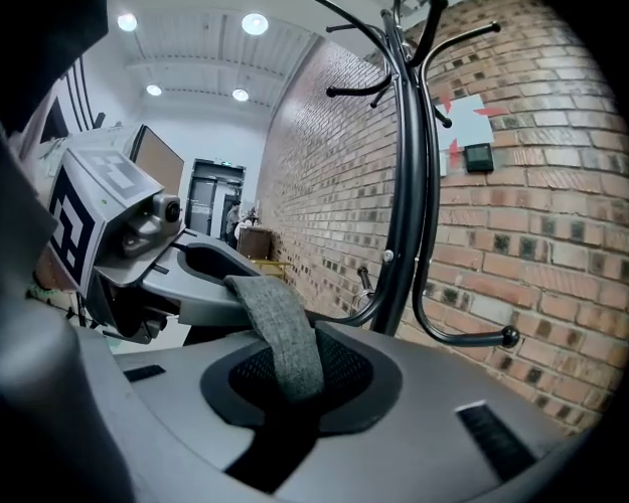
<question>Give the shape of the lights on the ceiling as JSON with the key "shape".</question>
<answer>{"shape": "round"}</answer>
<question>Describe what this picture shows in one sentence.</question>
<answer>A wide-angle view over grey gripper hardware with a fabric strip lying across it, beside a black coat stand and a brick wall in a room with bright ceiling lights.</answer>
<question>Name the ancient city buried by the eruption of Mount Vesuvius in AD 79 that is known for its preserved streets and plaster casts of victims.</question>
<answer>Pompeii</answer>
<question>From this vantage point, how far off is the rack seen at [407, 194]? [cm] Answer in a sentence.</question>
<answer>It's roughly 13.5 cm from the lens.</answer>
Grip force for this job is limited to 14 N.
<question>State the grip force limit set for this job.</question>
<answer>14 N</answer>
<question>distance camera the surface at [256, 149]
[cm] Answer in a sentence.</question>
<answer>It's about 451.9 cm away.</answer>
